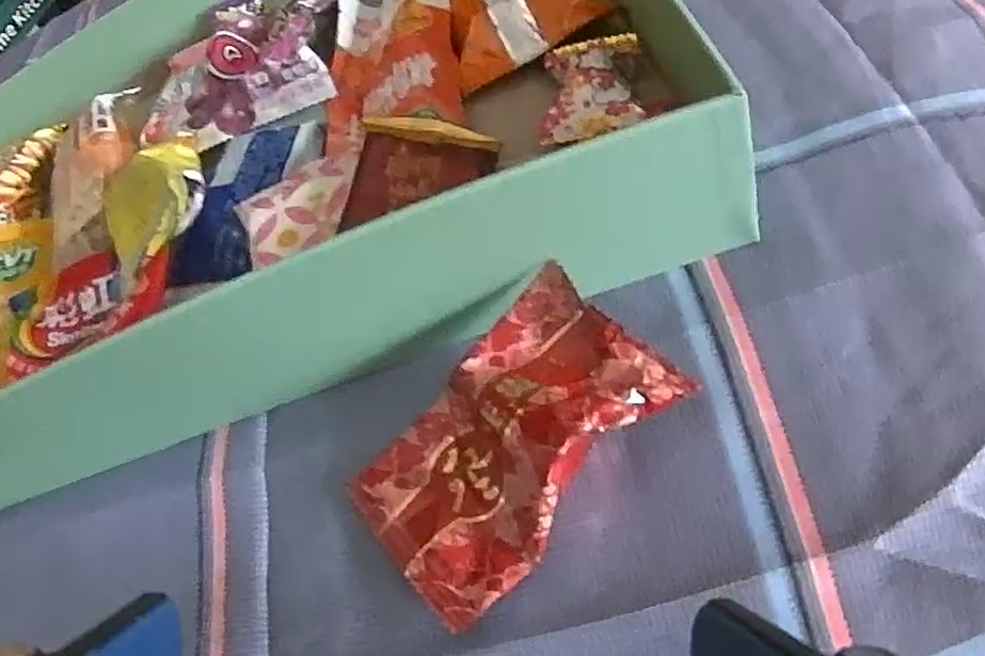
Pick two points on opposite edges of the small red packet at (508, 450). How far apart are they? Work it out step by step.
Actual size ≈ 8.6 cm
Edges: (400, 569), (621, 327)
Apparent size = √((621 − 400)² + (569 − 327)²) = 328 px
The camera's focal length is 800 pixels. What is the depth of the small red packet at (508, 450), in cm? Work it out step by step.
Distance = focal length × actual size ÷ apparent size = 800 × 8.6 ÷ 328 = 21.0 cm
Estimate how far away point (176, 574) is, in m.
0.241
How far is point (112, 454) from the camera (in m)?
0.266
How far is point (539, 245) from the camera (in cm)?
21.0
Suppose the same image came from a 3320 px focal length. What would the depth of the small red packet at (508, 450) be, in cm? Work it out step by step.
Distance = focal length × actual size ÷ apparent size = 3320 × 8.6 ÷ 328 = 87.0 cm
